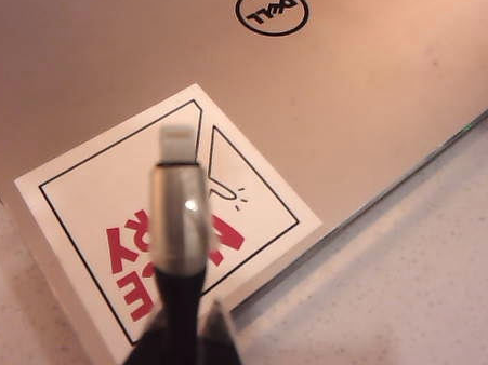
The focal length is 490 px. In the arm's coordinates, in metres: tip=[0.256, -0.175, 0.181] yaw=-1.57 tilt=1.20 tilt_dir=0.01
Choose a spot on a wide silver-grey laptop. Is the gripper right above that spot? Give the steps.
Wide silver-grey laptop: at (347, 17)
Spot straight below the gripper: below the picture
Error right in the picture ≈ 0.065 m
Error up in the picture ≈ 0.186 m
Picture right, in the arm's axes = (cos(yaw), sin(yaw)) = (cos(-1.57), sin(-1.57)) = (0.001, -1.000)
Picture up, in the arm's axes = (-sin(yaw), cos(yaw)) = (1.000, 0.001)
Move = error right × picture right + error up × picture up = 0.065 × (0.001, -1.000) + 0.186 × (1.000, 0.001) = (0.186, -0.065) m
New position = tip + move = (0.256, -0.175) + (0.186, -0.065) = (0.442, -0.240) m
Length of the move = √(0.186² + (-0.065)²) = 0.197 m
Lined up (within 0.02 m)? 0.197 ≥ 0.02, so no
